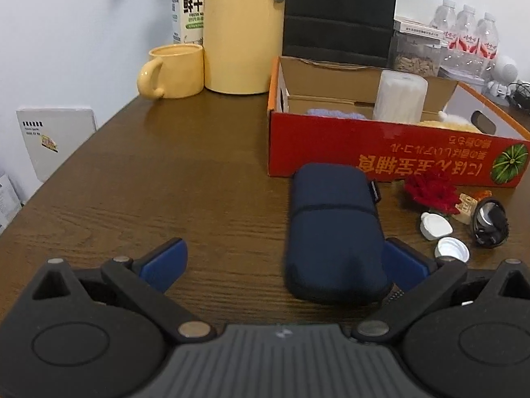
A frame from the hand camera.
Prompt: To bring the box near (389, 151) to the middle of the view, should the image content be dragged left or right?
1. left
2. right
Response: 1

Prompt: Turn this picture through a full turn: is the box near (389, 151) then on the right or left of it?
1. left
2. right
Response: 2

